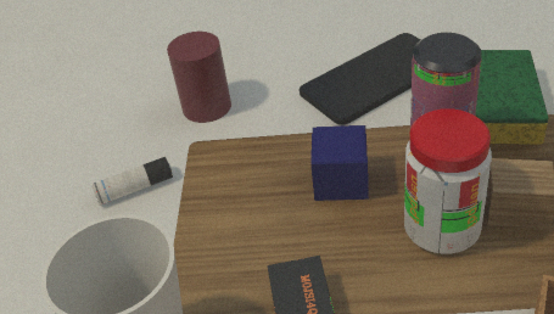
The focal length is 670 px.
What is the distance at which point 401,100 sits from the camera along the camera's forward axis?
2.244 ft

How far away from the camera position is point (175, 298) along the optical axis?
446mm

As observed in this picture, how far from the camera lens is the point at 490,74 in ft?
2.122

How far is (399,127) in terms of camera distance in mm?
654

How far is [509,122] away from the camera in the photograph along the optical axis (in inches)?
23.64

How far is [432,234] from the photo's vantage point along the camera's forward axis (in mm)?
520

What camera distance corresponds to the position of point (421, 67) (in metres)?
0.509

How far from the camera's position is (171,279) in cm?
42.7

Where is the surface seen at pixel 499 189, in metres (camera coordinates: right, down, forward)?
(0.177, 0.026, 0.527)

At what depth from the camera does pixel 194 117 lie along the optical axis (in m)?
0.689
